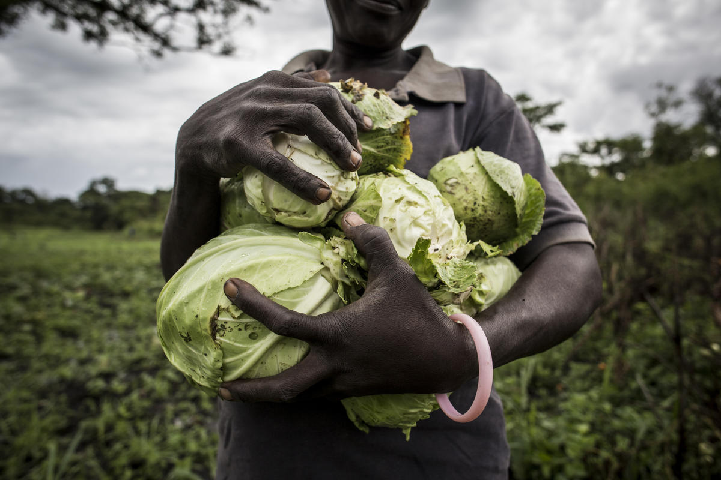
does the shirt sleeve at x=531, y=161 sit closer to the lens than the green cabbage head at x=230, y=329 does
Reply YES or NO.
NO
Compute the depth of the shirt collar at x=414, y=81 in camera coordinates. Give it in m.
~0.572 m
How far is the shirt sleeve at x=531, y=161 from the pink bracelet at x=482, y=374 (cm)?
~27.4 cm
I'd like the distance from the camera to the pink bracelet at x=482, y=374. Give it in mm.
~356 mm
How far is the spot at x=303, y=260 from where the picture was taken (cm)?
~38.6 cm
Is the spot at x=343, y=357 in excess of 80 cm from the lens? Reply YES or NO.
NO
